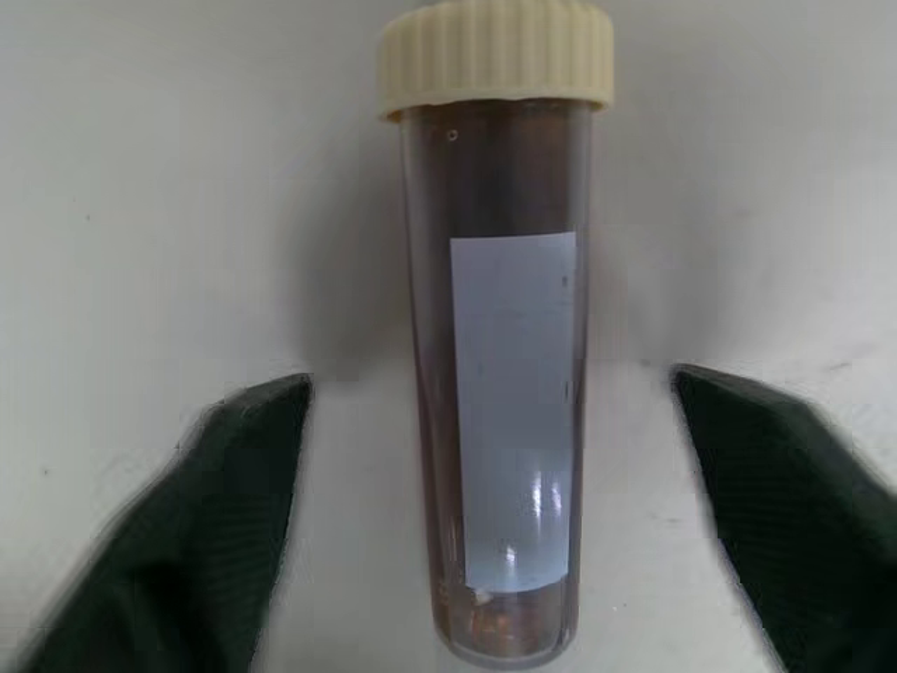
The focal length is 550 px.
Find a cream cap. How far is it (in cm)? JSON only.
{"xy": [496, 56], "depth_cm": 6.7}
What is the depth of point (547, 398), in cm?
8.3
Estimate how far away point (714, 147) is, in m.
0.09
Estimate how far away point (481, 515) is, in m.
0.09
